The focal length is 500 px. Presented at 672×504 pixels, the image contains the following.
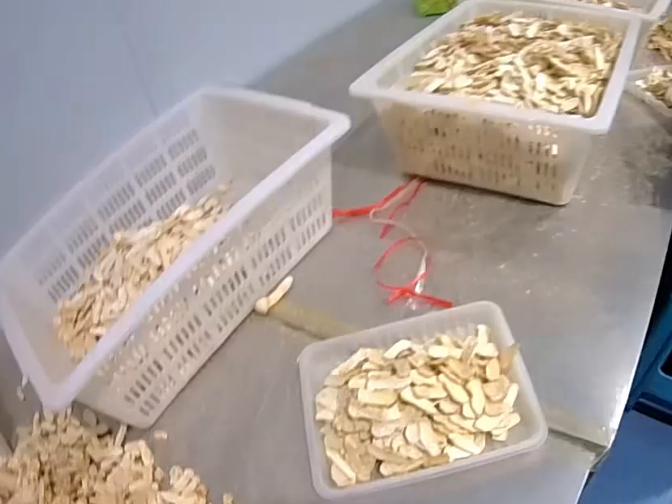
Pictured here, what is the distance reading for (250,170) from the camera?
3.228ft

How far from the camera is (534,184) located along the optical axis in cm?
73.4

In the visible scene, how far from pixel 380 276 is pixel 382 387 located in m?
0.224

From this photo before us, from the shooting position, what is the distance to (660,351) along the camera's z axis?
3.172ft

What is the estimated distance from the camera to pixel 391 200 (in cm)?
83.1

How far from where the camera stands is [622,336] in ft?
1.840

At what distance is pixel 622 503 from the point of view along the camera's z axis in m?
0.997

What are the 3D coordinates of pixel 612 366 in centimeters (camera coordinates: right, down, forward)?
(33.8, 14.2, 53.3)

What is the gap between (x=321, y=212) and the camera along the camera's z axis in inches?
30.58

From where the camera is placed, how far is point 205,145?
3.183 ft

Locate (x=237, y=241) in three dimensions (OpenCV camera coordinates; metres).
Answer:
(-0.129, -0.015, 0.641)

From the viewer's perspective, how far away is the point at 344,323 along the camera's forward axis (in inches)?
26.68

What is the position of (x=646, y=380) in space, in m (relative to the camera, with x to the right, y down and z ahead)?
(0.766, 0.322, 1.035)
